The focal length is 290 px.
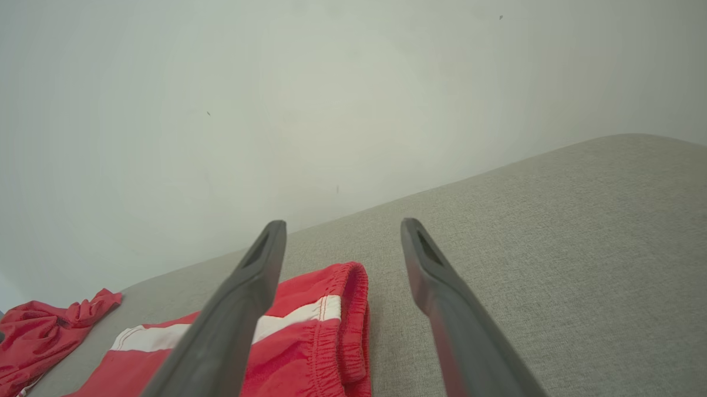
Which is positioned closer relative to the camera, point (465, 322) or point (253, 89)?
point (465, 322)

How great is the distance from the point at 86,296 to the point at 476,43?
1.063m

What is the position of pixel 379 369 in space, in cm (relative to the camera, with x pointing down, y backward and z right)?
(13.0, -20.8, 2.0)

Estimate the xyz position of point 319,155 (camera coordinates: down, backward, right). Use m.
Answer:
(-0.088, -0.601, -0.070)

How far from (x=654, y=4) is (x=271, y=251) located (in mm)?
747

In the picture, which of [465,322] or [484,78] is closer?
[465,322]

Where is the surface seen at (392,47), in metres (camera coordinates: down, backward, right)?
(-0.270, -0.535, 0.070)

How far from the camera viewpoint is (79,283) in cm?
69.5

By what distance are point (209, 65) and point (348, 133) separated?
285 millimetres

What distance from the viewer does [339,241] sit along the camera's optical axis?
42.5 cm

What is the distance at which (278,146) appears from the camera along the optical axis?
23.43 inches

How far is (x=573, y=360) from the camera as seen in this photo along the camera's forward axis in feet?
0.558

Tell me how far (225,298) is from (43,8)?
0.809 m

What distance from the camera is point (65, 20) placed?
536 mm

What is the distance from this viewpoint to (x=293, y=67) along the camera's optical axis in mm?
551

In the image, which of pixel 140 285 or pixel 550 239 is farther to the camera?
pixel 140 285

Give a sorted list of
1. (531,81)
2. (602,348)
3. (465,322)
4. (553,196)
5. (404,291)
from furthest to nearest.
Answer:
1. (531,81)
2. (553,196)
3. (404,291)
4. (602,348)
5. (465,322)

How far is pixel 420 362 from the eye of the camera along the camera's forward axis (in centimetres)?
20.4

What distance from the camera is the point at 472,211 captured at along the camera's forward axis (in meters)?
0.386

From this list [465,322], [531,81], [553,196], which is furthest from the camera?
[531,81]

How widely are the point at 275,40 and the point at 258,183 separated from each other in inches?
10.66

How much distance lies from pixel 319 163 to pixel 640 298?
517 millimetres

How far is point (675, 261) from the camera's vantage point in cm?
20.8
